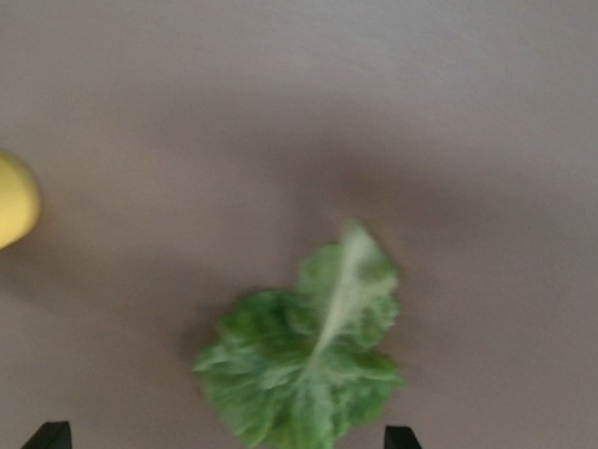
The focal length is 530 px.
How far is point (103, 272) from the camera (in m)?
0.342
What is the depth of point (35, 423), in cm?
39.0
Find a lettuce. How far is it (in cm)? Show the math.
Pixel: (305, 358)
Edges: (265, 289), (371, 420)
Size in pixels = sqrt((371 - 265)^2 + (420 - 289)^2) = 169 px
True size: about 10.8 cm
Distance = focal length * true size / size in pixels = 530 * 10.8 / 169 = 33.9 cm
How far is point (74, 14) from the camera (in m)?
0.296
